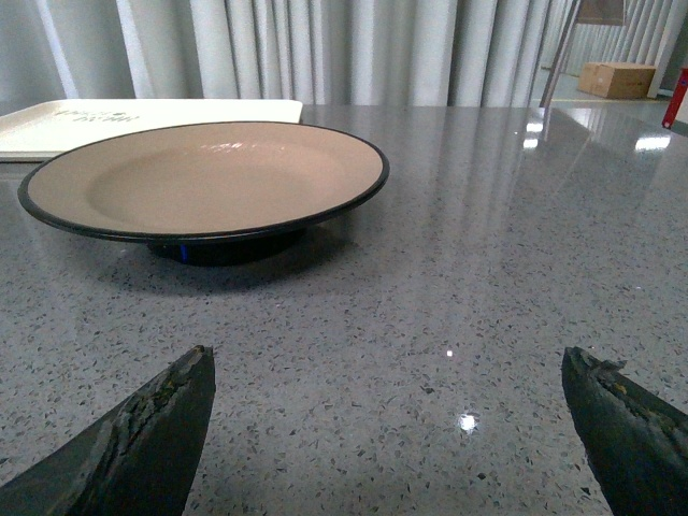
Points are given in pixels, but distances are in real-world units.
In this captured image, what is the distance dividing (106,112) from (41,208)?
1.583ft

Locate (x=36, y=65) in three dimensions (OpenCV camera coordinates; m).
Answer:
(-0.519, -0.334, 0.714)

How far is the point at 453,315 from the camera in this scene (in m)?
0.227

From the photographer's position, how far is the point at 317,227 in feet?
1.032

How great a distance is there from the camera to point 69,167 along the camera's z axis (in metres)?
0.290

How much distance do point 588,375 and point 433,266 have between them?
18.1 cm

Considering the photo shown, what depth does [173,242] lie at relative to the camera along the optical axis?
204 millimetres

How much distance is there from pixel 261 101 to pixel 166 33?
7.45 inches

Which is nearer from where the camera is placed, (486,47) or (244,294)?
(244,294)

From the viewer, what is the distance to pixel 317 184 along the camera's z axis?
0.316 meters

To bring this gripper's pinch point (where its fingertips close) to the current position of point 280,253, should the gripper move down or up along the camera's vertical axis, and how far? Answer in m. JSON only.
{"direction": "up", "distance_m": 0.029}

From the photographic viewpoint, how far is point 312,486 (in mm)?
145

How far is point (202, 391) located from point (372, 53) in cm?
69.9

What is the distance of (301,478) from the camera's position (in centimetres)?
14.7

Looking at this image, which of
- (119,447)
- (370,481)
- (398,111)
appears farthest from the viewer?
(398,111)

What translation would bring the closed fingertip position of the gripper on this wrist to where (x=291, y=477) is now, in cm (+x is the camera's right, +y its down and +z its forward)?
(-2.6, 5.2, 4.7)

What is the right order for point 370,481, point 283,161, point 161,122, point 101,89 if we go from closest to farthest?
1. point 370,481
2. point 283,161
3. point 161,122
4. point 101,89

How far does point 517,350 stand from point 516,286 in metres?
0.059

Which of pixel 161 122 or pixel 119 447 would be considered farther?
pixel 161 122

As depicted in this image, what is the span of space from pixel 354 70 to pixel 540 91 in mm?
333

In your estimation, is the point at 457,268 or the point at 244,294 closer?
the point at 244,294

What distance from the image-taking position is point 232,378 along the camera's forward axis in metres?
0.186

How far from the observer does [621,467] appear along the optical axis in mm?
81

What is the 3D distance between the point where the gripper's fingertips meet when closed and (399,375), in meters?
0.094

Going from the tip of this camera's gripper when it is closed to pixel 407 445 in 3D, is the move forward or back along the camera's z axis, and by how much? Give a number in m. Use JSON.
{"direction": "forward", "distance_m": 0.059}

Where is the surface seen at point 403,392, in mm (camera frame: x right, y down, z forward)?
(25, 55, 181)

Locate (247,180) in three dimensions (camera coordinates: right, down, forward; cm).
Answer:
(-7.6, -6.6, 33.7)
